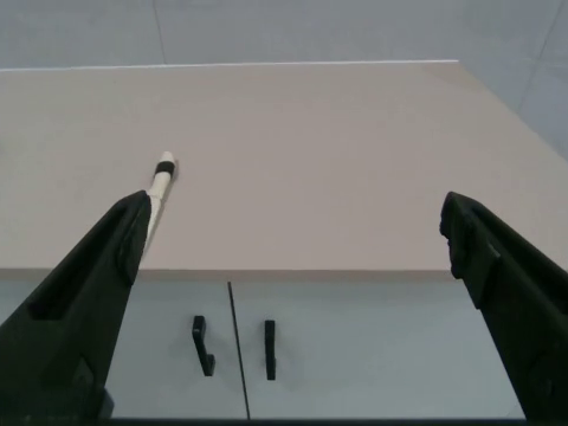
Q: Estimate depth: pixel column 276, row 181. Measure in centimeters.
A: 43.4
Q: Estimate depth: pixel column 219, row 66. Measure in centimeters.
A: 67.6
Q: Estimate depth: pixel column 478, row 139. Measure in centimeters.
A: 50.4
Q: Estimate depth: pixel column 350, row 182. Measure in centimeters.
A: 43.3
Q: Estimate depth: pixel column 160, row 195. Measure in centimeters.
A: 40.3
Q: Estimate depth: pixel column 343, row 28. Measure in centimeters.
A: 75.5
